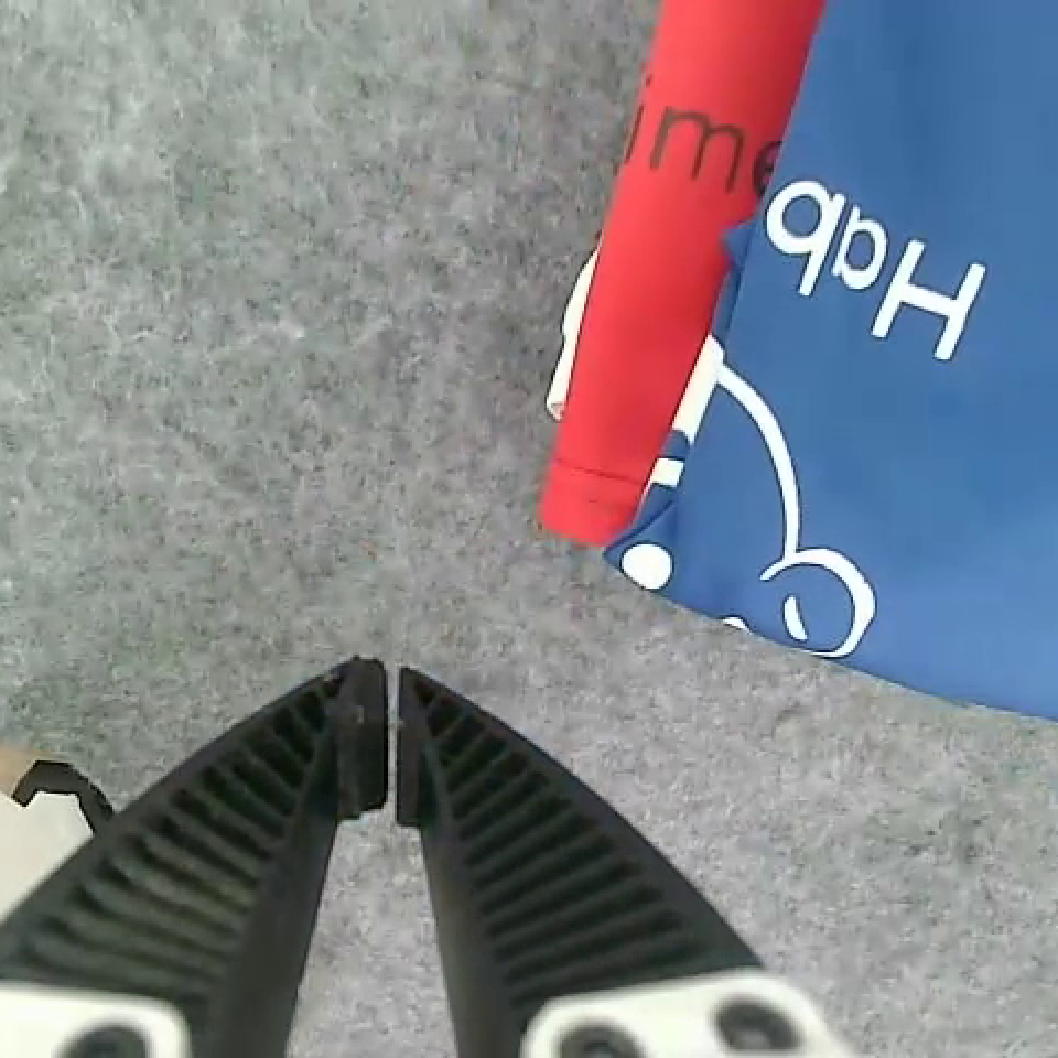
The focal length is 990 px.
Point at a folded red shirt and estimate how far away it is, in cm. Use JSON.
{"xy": [671, 267], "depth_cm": 20.2}
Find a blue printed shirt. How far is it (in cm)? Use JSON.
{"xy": [968, 397], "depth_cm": 20.0}
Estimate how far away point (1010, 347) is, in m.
0.20
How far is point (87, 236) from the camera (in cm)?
21.7
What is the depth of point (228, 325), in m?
0.23
